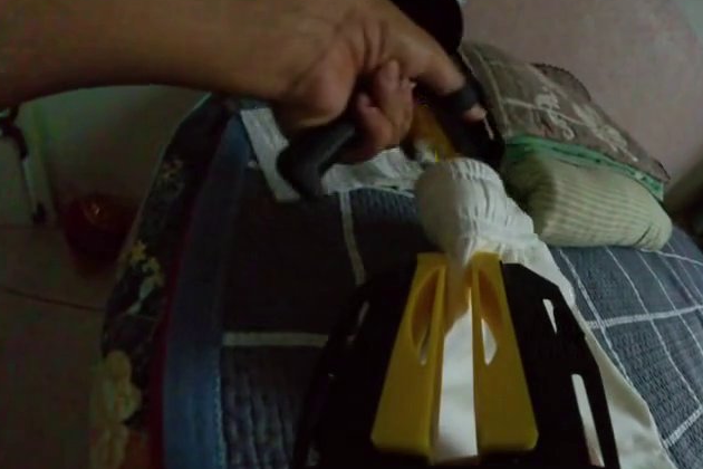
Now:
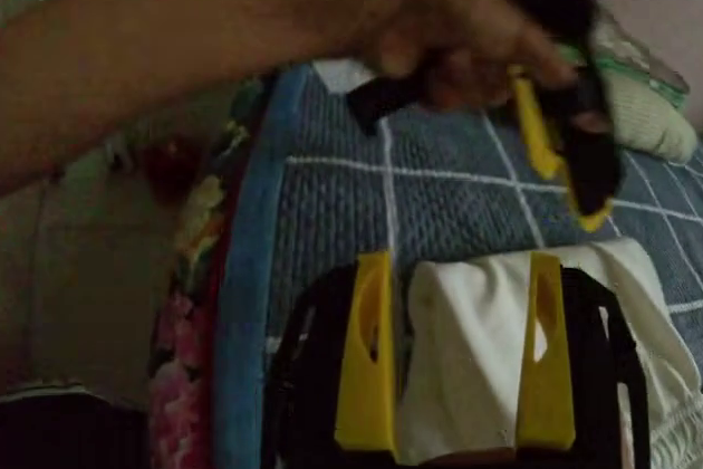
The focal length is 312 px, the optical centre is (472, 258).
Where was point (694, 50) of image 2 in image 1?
[659, 126]
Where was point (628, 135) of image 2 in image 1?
[619, 236]
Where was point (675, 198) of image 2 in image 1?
[656, 295]
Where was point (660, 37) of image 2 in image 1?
[629, 114]
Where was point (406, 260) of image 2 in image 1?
out of view
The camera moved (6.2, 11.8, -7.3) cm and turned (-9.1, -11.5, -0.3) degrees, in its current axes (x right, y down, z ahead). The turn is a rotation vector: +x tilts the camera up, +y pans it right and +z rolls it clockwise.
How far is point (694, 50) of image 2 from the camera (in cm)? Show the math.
Match in image 1: (659, 126)
Lens distortion: too large to triangulate
Depth ~ 75.2 cm
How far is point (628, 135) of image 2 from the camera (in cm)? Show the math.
Match in image 1: (619, 236)
Lens distortion: too large to triangulate
Depth ~ 52.0 cm
